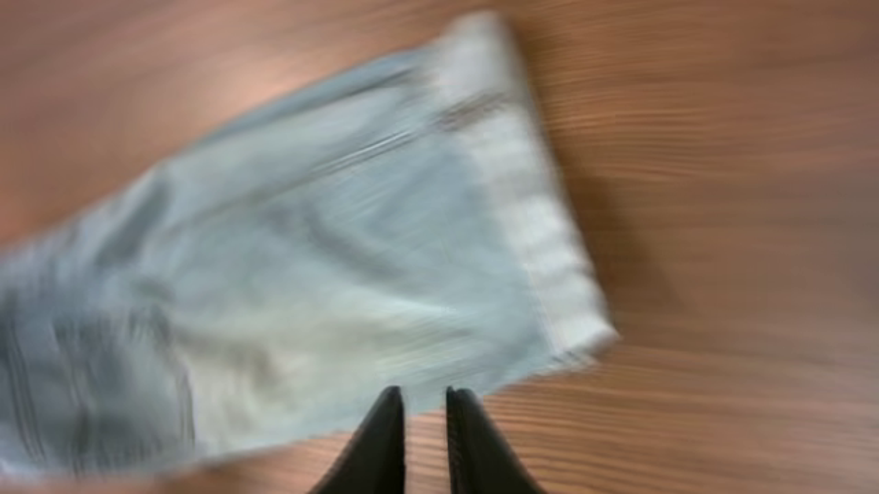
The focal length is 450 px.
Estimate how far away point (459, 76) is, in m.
0.244
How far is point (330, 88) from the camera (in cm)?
27.5
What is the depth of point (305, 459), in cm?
35.6
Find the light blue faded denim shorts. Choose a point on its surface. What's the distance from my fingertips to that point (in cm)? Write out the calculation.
Where the fingertips would meet: at (434, 408), depth ≈ 9.5 cm
Light blue faded denim shorts: at (337, 258), depth ≈ 29.5 cm
Forward = object depth - fingertip depth = 29.5 - 9.5 = 20.0 cm
Right of the fingertips ≈ -6.5 cm
Down from the fingertips ≈ -2.6 cm
Distance = √(forward² + right² + down²) = √(20.0² + (-6.5)² + (-2.6)²) = 21.2 cm
